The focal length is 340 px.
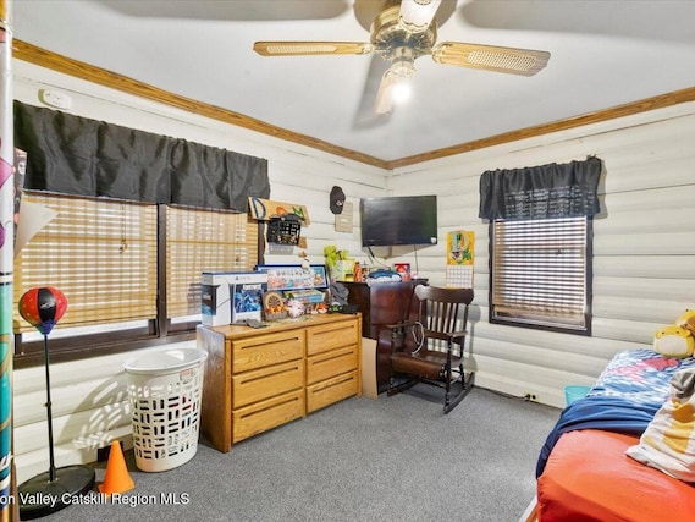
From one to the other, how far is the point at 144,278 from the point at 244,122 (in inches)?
60.8

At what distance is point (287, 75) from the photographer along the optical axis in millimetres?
2301

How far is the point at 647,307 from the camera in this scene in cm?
257

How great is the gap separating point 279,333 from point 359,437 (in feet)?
3.18

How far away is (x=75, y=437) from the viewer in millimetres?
2185

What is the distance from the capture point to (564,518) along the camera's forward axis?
3.45 feet

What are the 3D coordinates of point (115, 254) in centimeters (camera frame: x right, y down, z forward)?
(-159, -4, 236)

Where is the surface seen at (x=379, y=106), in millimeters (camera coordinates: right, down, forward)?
(204, -986, 2179)

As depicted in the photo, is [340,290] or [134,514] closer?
[134,514]

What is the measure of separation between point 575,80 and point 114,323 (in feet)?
11.8

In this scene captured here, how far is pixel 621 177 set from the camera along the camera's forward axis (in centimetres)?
271

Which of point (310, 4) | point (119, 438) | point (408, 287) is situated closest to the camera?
point (310, 4)

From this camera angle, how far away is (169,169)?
256cm

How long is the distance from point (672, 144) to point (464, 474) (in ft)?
9.17

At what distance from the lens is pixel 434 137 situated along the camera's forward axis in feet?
11.3

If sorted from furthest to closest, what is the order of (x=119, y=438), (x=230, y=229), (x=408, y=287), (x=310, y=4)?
1. (x=408, y=287)
2. (x=230, y=229)
3. (x=119, y=438)
4. (x=310, y=4)

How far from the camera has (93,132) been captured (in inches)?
88.1

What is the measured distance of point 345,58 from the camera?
207 centimetres

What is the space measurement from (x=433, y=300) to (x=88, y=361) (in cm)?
277

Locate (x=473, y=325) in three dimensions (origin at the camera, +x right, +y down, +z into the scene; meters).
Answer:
(1.31, 0.68, 3.52)

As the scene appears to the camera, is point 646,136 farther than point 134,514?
Yes

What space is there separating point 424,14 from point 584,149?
224 centimetres
